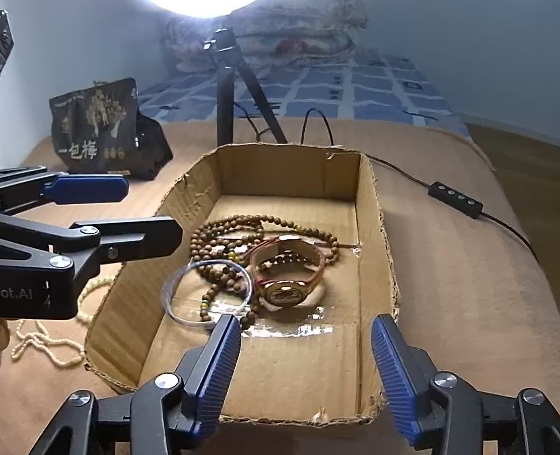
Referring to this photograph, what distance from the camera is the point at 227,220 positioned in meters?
0.306

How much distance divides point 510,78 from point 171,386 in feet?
6.085

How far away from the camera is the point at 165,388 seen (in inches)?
2.87

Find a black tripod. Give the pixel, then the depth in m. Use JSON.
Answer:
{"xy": [226, 92], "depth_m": 0.348}

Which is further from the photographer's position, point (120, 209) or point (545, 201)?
point (545, 201)

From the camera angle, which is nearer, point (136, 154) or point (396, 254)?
point (396, 254)

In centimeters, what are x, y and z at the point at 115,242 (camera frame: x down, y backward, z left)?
(0.5, -11.3, 6.7)

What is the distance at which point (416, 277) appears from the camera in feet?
0.820

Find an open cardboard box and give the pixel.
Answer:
[372, 218]

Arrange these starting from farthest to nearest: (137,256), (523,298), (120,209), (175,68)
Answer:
(175,68), (120,209), (523,298), (137,256)

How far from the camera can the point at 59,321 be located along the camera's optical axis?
235 millimetres

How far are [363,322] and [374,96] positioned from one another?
2.137 feet

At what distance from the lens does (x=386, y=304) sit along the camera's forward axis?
0.170 metres

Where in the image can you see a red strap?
(287, 278)

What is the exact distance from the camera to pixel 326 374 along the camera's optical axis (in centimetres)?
18.6

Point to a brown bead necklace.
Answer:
(221,238)

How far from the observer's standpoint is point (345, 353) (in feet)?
0.646

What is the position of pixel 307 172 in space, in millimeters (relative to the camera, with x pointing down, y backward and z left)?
(-59, -328, -29)

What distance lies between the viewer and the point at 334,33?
90.9 cm

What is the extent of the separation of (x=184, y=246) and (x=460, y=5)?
162.8 cm

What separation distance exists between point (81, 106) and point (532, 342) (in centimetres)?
63.4

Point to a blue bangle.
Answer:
(176, 304)

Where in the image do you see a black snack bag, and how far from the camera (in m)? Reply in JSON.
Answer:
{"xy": [100, 127], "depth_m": 0.399}
